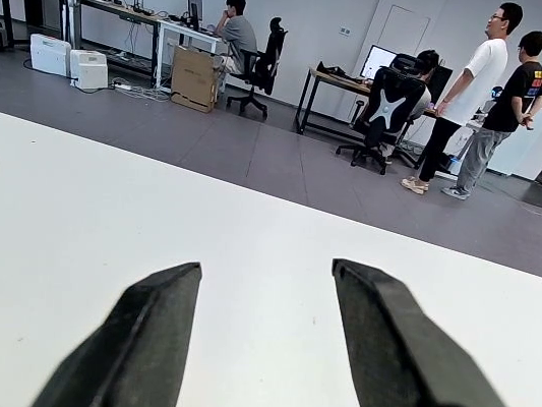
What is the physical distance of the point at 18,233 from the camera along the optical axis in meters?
0.238

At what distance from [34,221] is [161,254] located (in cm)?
10.3

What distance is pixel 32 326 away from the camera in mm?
178

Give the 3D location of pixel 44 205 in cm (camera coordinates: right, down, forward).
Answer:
(-19.6, 0.2, 27.4)

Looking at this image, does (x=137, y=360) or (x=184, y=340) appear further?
(x=184, y=340)

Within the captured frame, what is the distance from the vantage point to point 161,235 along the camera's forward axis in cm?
27.6

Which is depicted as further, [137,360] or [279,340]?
[279,340]

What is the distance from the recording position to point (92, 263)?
0.230m

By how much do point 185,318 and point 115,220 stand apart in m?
0.224

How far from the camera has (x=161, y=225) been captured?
287mm

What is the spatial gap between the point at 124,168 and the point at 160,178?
0.040m

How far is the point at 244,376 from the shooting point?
18.2 cm

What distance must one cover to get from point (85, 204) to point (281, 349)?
0.219m

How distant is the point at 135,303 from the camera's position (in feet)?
0.222

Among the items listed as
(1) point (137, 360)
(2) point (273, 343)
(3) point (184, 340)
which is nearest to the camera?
(1) point (137, 360)

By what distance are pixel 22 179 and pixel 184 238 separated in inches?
6.36

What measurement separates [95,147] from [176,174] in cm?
10.2

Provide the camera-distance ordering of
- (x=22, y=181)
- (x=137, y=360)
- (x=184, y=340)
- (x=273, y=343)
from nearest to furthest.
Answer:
(x=137, y=360) < (x=184, y=340) < (x=273, y=343) < (x=22, y=181)

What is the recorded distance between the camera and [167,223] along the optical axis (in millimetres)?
292

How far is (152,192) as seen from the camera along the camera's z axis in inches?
12.97

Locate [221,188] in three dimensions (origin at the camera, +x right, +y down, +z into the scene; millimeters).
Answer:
(-59, -17, 373)

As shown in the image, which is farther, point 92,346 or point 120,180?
point 120,180

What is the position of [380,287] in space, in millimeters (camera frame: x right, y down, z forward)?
(26, 20, 70)
